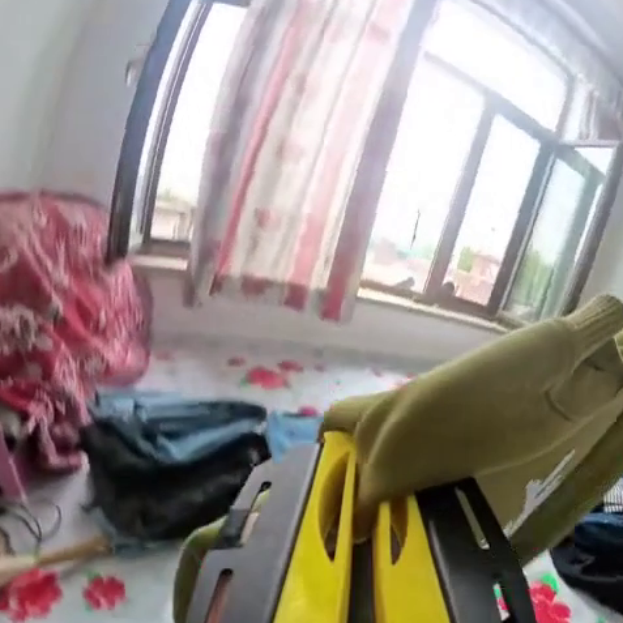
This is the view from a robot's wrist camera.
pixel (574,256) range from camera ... 285.9 centimetres.
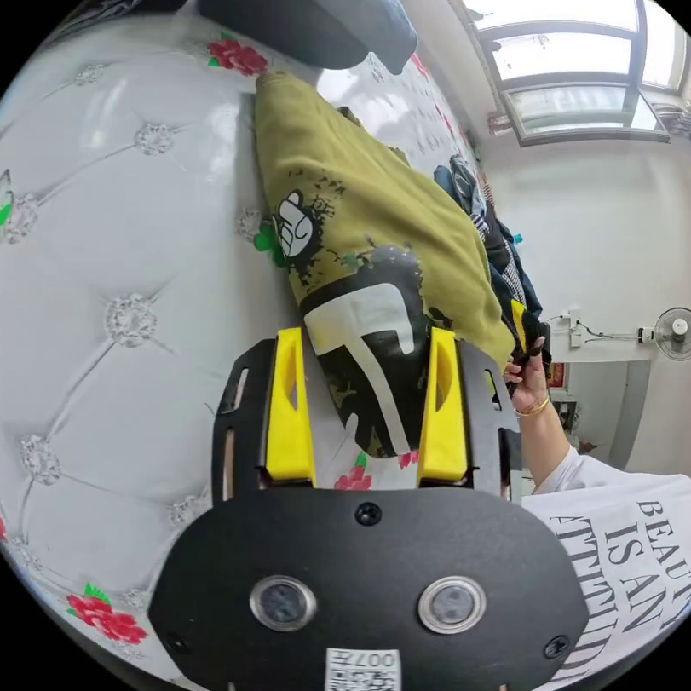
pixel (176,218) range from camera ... 11.2 centimetres.
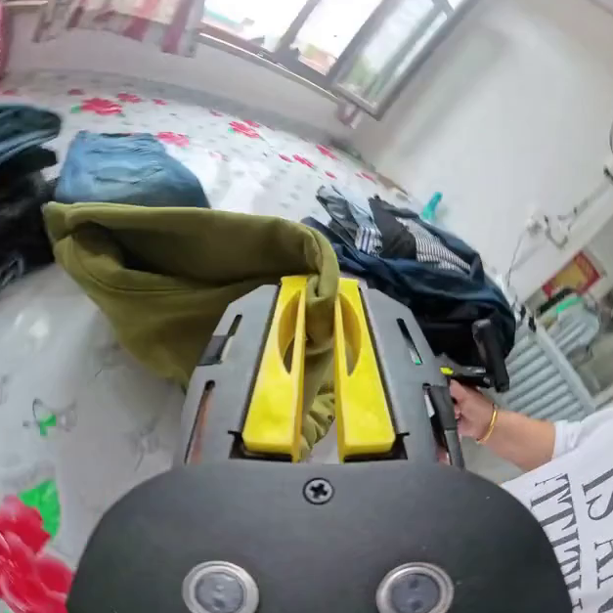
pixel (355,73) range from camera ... 223.0 centimetres.
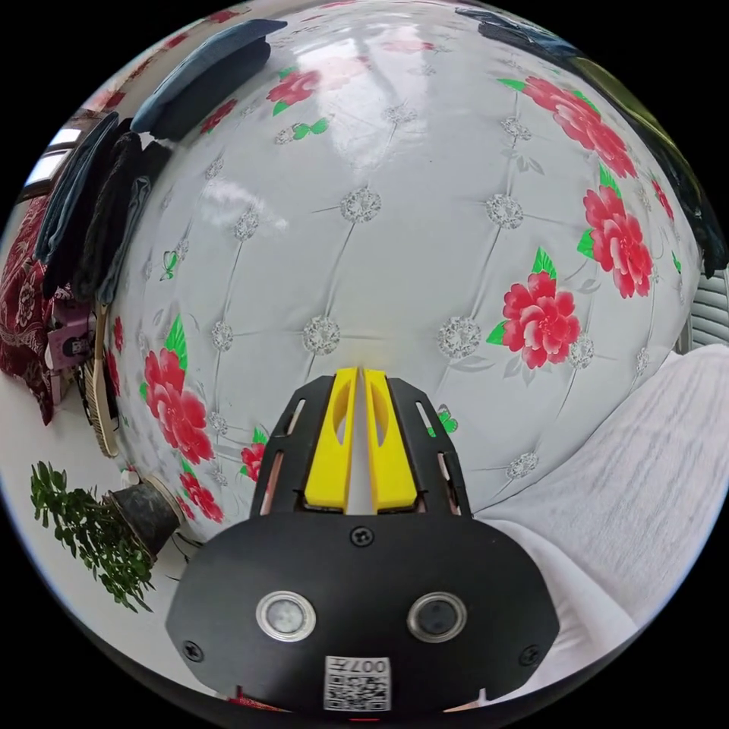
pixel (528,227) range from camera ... 15.0 centimetres.
